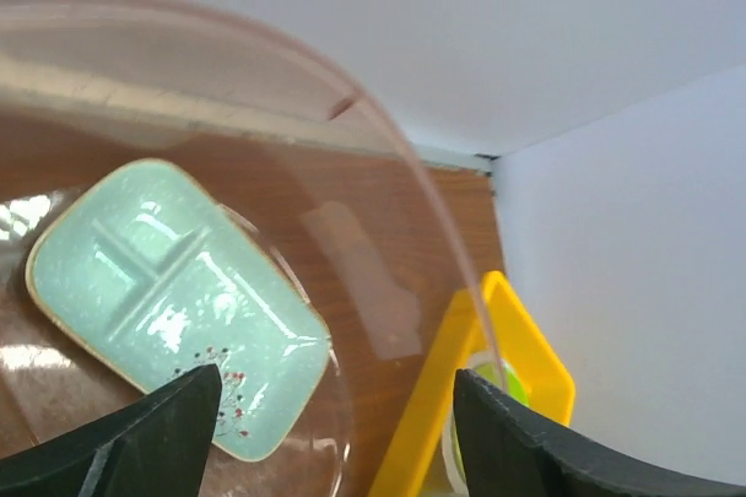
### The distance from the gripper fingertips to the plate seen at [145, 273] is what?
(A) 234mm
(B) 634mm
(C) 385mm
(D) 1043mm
(A)

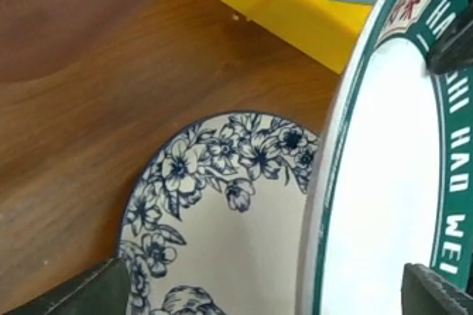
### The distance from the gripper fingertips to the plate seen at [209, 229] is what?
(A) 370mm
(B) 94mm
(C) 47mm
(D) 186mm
(D)

